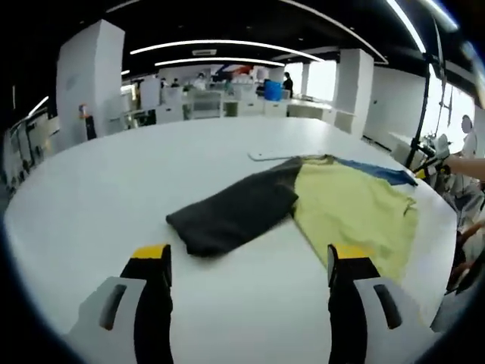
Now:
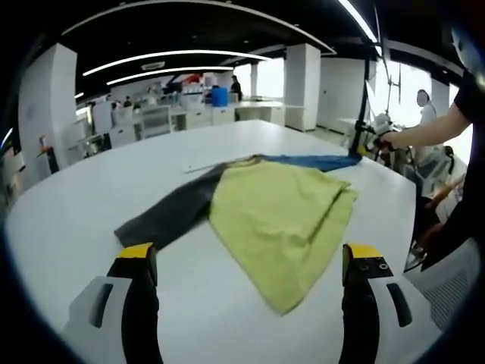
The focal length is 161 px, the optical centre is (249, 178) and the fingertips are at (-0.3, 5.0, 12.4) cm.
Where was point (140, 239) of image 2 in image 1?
[207, 231]
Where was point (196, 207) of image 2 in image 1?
[279, 200]
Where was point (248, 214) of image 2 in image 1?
[333, 215]
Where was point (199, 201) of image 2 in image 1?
[279, 193]
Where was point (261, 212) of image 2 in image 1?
[345, 216]
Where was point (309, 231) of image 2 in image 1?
[392, 243]
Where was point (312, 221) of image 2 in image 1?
[393, 233]
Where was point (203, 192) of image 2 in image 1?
[282, 184]
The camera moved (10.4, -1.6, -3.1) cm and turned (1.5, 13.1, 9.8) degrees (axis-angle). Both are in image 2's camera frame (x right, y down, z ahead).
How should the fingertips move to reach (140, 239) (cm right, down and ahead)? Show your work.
Match in image 1: (207, 231)
Lens distortion: too large to triangulate
Depth ≈ 22.8 cm
Right of the camera ≈ -19.7 cm
Down from the camera ≈ 11.0 cm
Offset = (right, down, depth) − fingertips = (-19.7, 11.0, 22.8) − (-0.3, 5.0, 12.4) = (-19.4, 6.0, 10.4) cm
Between the fingers? no
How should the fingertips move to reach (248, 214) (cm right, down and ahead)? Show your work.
Match in image 1: (333, 215)
Lens distortion: too large to triangulate
Depth ≈ 31.4 cm
Right of the camera = (x − centre x) × depth ÷ focal length = (248 − 249) × 31.4 ÷ 161 = -0.2 cm
Down from the camera = (y − centre y) × depth ÷ focal length = (214 − 178) × 31.4 ÷ 161 = 7.0 cm
Offset = (right, down, depth) − fingertips = (-0.2, 7.0, 31.4) − (-0.3, 5.0, 12.4) = (0.1, 2.0, 19.0) cm
Between the fingers? no
